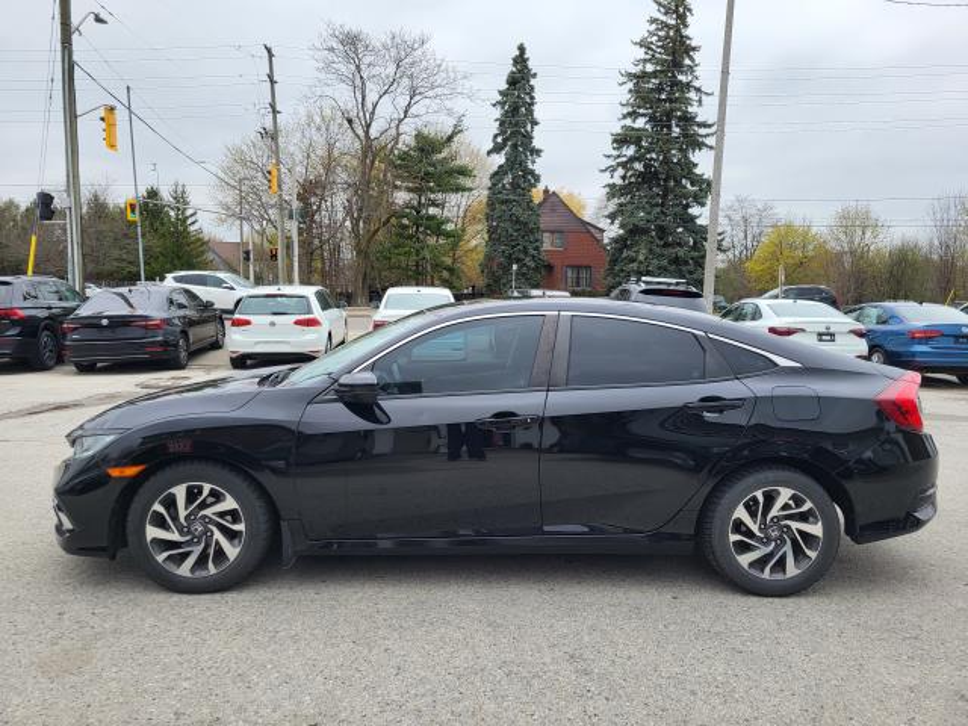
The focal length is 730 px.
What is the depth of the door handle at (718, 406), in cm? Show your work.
Endpoints: (683, 406), (744, 405)
Actual size ≈ 28.1 cm
Size in pixels = √((744 - 683)² + (406 - 405)²) = 61 px
Depth = focal length × actual size / size in pixels = 730 × 28.1 / 61 = 336.3 cm
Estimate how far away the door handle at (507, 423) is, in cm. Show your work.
Endpoints: (477, 425), (539, 421)
Actual size ≈ 28.6 cm
Size in pixels = √((539 - 477)² + (425 - 421)²) = 62 px
Depth = focal length × actual size / size in pixels = 730 × 28.6 / 62 = 336.7 cm
